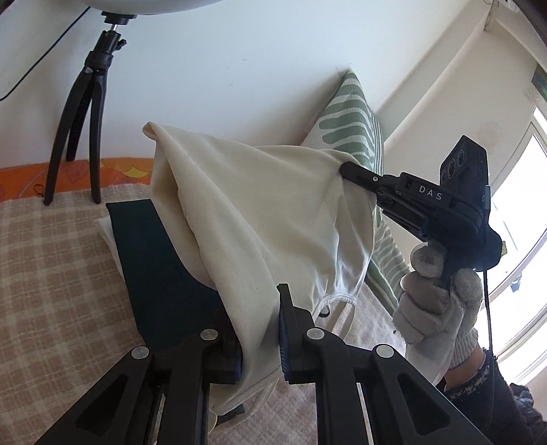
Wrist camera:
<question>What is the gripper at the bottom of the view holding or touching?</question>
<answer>A cream-white cloth</answer>
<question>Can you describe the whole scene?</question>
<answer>A pale piece of fabric is stretched above a bed with a brown checked cover, and a dark piece of fabric lies beneath it. On the right, a gloved hand holds a black gripping tool, and a green and white striped item stands behind. The legs of a black tripod are visible at the upper left against a white surface.</answer>
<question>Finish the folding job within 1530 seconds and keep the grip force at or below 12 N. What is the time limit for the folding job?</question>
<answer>1530 seconds</answer>
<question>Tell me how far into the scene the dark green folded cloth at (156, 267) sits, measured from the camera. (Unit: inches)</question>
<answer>6.1 inches</answer>
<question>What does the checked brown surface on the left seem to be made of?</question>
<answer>It seems to be made of woven fabric.</answer>
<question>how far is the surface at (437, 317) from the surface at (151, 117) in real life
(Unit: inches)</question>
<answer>16.5 inches</answer>
